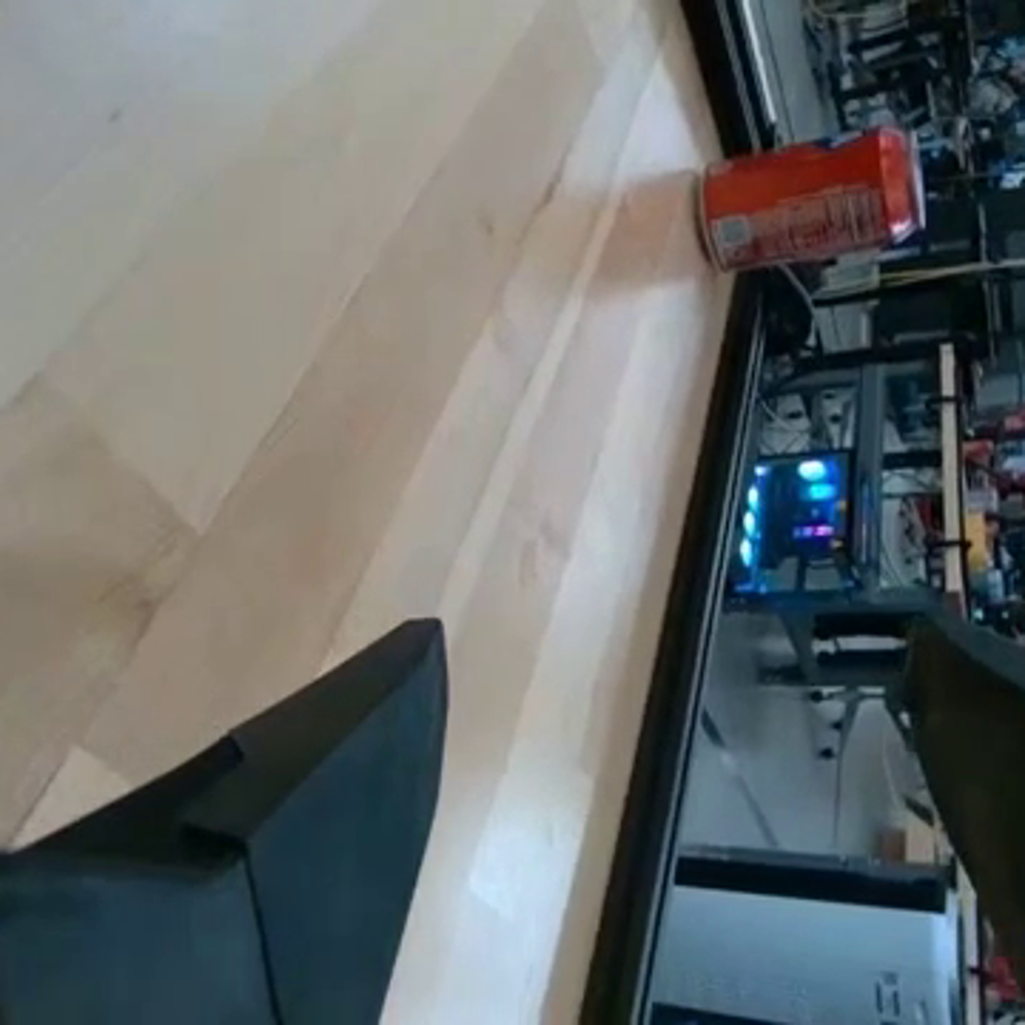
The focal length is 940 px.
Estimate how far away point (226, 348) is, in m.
0.215
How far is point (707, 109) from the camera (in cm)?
60.0
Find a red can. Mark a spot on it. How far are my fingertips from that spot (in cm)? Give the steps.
Where the fingertips would meet: at (657, 675), depth ≈ 10.9 cm
Red can: at (815, 200), depth ≈ 51.1 cm
Ahead = object depth - fingertip depth = 51.1 - 10.9 = 40.2 cm
Right of the fingertips ≈ 12.6 cm
Down from the fingertips ≈ -19.2 cm
Straight-line distance = √(ahead² + right² + down²) = √(40.2² + 12.6² + (-19.2)²) = 46.3 cm
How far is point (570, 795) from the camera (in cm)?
36.4
